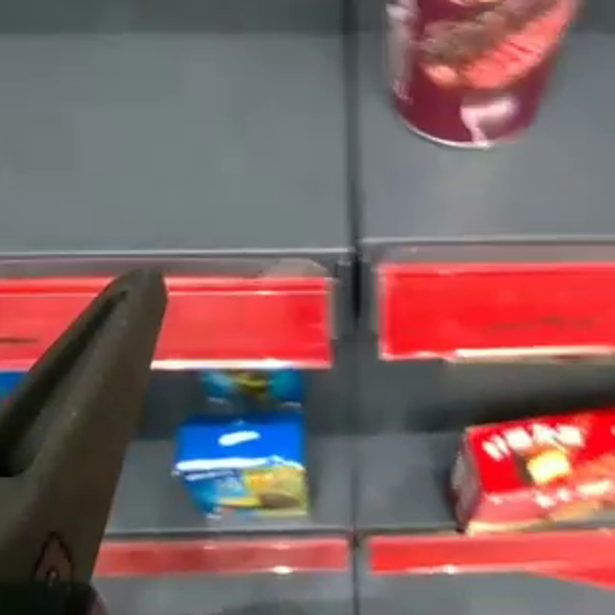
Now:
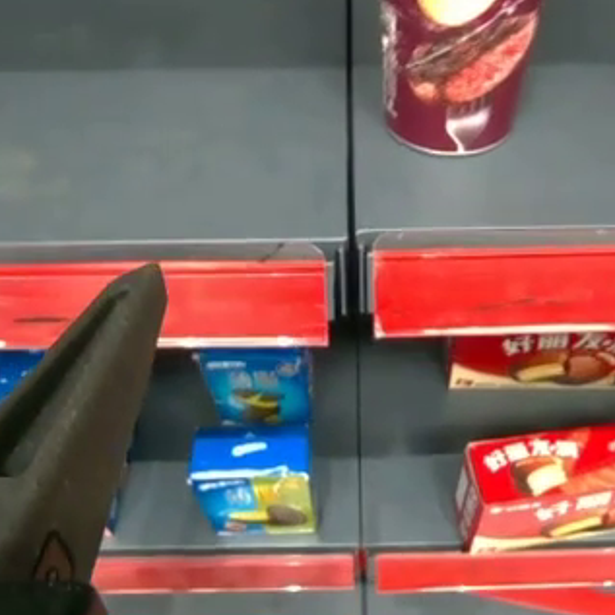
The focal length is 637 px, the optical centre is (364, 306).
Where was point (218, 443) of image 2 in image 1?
[206, 431]
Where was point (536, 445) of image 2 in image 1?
[537, 430]
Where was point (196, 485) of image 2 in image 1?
[184, 476]
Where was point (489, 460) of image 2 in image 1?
[490, 447]
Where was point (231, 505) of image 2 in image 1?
[220, 492]
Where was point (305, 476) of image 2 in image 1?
[298, 466]
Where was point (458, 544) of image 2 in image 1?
[454, 525]
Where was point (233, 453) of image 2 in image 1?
[223, 441]
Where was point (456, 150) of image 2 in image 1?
[473, 141]
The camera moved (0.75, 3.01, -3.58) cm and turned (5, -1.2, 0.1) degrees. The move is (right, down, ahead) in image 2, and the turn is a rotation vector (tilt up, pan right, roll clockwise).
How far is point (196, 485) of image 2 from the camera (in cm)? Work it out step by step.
In image 1: (184, 476)
Lens distortion: small
Corrected for the turn = (184, 476) rotated by (-5, 1.2, -0.1) degrees = (194, 536)
Shift in y = 536 − 485 = 51 px
Pixels from centre = 536 − 306 = 230 px
Depth = (focal length × move down − pixels from centre × move ahead) / shift = (637 × 3.01 − 230 × (-3.58)) / 51 = (1917.37 − (-823.4)) / 51 = 2740.77 / 51 = 53.7 cm
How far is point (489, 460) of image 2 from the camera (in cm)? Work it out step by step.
In image 1: (490, 447)
Lens distortion: small
Corrected for the turn = (490, 447) rotated by (-5, 1.2, -0.1) degrees = (507, 507)
Shift in y = 507 − 460 = 47 px
Pixels from centre = 507 − 306 = 201 px
Depth = (focal length × move down − pixels from centre × move ahead) / shift = (637 × 3.01 − 201 × (-3.58)) / 47 = (1917.37 − (-719.58)) / 47 = 2636.95 / 47 = 56.1 cm
